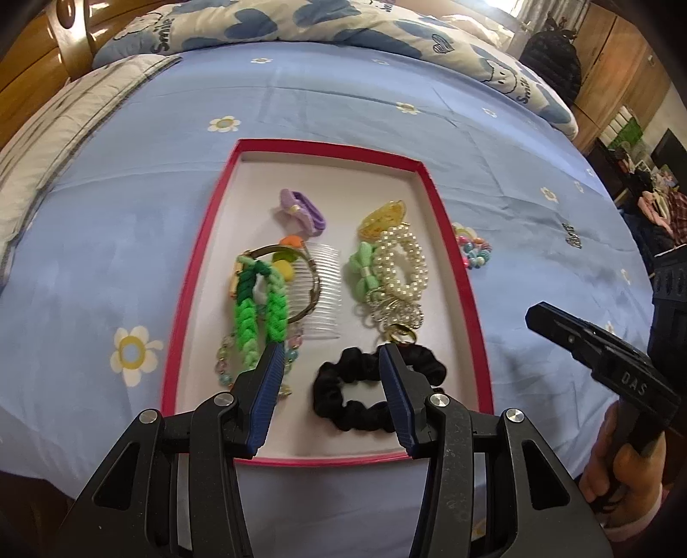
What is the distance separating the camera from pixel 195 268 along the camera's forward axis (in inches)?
6.85

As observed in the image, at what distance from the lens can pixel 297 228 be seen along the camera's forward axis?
0.753 feet

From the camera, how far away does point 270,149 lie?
262 millimetres

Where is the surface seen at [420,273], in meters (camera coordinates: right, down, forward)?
(0.073, -0.008, 0.211)

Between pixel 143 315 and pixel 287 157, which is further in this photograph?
pixel 287 157

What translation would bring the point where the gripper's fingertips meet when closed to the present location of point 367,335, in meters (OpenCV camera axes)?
(0.027, 0.004, 0.061)

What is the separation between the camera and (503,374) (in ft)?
0.624

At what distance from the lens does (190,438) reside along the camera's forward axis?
0.188 feet

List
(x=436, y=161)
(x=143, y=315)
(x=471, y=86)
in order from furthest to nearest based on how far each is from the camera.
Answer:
(x=471, y=86)
(x=436, y=161)
(x=143, y=315)

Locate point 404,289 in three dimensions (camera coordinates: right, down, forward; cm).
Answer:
(5.5, 0.5, 19.5)

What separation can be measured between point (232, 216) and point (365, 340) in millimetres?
157

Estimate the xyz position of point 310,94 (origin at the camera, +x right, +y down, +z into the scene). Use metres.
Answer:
(-0.036, -0.318, 0.365)

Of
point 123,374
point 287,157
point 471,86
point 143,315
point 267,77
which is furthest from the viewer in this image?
point 471,86

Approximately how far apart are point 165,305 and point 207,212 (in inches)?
3.15

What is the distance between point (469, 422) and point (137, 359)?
7.89 inches

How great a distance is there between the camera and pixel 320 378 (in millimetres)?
155

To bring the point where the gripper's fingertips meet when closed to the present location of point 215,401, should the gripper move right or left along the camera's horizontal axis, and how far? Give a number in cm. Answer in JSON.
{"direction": "left", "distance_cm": 3.8}

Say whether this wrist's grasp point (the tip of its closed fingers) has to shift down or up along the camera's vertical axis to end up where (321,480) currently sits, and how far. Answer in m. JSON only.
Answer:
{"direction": "down", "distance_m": 0.091}

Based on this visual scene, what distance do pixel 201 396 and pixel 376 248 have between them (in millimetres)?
164

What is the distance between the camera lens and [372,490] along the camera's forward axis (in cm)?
13.4

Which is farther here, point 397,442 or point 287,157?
point 287,157

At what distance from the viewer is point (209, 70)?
391mm

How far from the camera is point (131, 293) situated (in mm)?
171

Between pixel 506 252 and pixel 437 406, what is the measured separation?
0.272 m

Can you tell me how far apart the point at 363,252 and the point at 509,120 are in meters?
0.749

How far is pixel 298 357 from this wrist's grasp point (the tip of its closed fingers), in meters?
0.052
